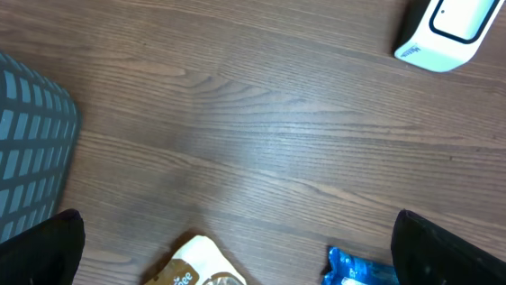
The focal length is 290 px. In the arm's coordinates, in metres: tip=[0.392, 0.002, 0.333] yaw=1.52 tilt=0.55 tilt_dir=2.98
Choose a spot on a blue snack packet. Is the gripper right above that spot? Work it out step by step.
Blue snack packet: at (355, 271)
Where the gripper would land: (216, 166)
Offset right in the picture ≈ 0.200 m
Offset up in the picture ≈ -0.145 m
Picture right, in the arm's axes = (cos(yaw), sin(yaw)) = (cos(1.52), sin(1.52)) = (0.051, 0.999)
Picture up, in the arm's axes = (-sin(yaw), cos(yaw)) = (-0.999, 0.051)
Move = offset right × picture right + offset up × picture up = 0.200 × (0.051, 0.999) + (-0.145) × (-0.999, 0.051) = (0.155, 0.192) m
Target = tip + move = (0.392, 0.002) + (0.155, 0.192) = (0.547, 0.194) m
Length of the move = √(0.155² + 0.192²) = 0.247 m
Lined up (within 0.02 m)? 0.247 ≥ 0.02, so no
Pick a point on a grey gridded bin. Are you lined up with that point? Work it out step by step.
Grey gridded bin: at (11, 113)
Where the gripper would land: (216, 166)
Offset right in the picture ≈ -0.175 m
Offset up in the picture ≈ 0.053 m
Picture right, in the arm's axes = (cos(yaw), sin(yaw)) = (cos(1.52), sin(1.52)) = (0.051, 0.999)
Picture up, in the arm's axes = (-sin(yaw), cos(yaw)) = (-0.999, 0.051)
Move = offset right × picture right + offset up × picture up = -0.175 × (0.051, 0.999) + 0.053 × (-0.999, 0.051) = (-0.062, -0.172) m
Target = tip + move = (0.392, 0.002) + (-0.062, -0.172) = (0.330, -0.170) m
Length of the move = √((-0.062)² + (-0.172)²) = 0.183 m
Lined up (within 0.02 m)? 0.183 ≥ 0.02, so no
